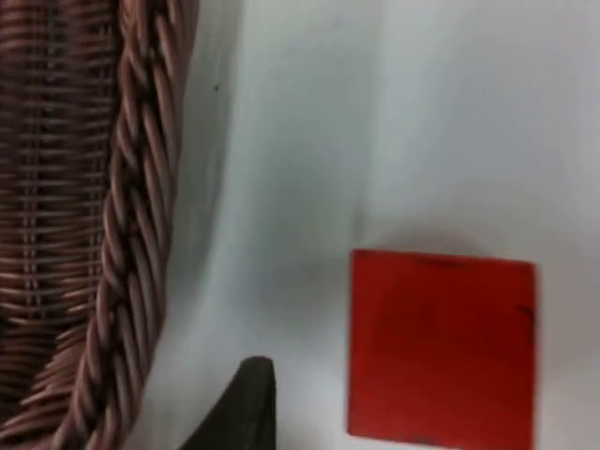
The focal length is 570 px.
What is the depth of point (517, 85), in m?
0.20
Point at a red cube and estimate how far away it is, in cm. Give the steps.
Pixel: (441, 346)
Edges: (349, 348), (536, 352)
Apparent size = √((536 - 349)² + (352 - 348)²) = 187 px
Actual size ≈ 4.7 cm
Depth = focal length · actual size / apparent size = 570 · 4.7 / 187 = 14.3 cm
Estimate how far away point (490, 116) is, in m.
0.20
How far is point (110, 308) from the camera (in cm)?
14.3
